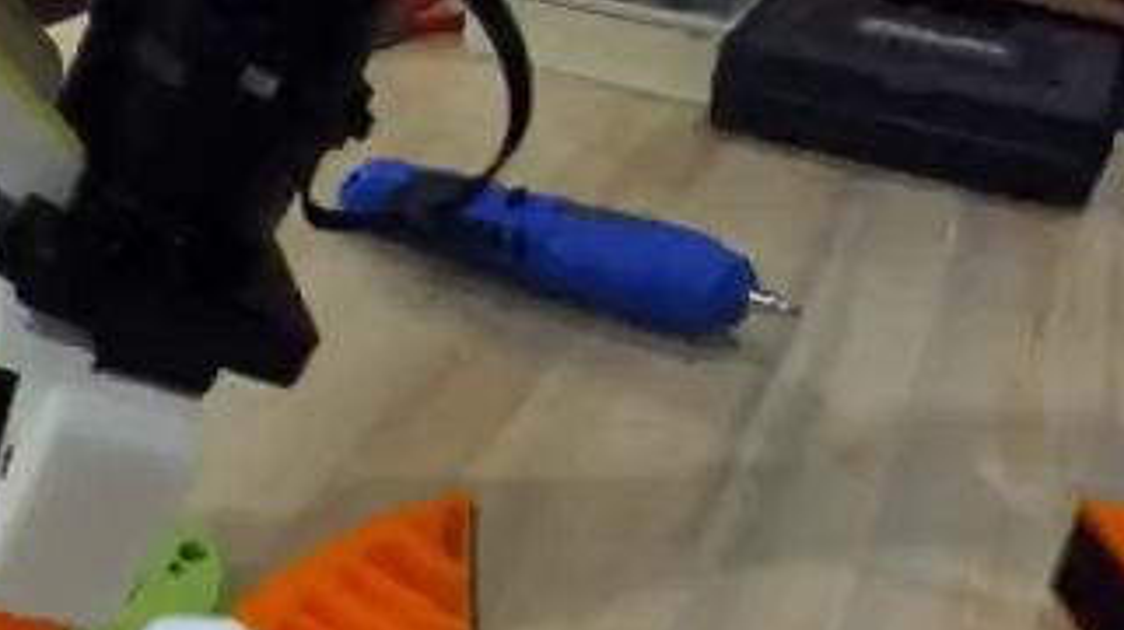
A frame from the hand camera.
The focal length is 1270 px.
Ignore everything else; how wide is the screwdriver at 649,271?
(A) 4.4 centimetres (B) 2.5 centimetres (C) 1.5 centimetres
(A) 4.4 centimetres
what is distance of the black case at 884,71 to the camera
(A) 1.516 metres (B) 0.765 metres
(B) 0.765 metres
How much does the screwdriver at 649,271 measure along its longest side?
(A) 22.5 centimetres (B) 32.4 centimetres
(A) 22.5 centimetres
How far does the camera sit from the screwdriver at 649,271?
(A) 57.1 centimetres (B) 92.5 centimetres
(A) 57.1 centimetres
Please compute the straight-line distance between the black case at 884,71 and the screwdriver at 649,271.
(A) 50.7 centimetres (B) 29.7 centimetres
(B) 29.7 centimetres
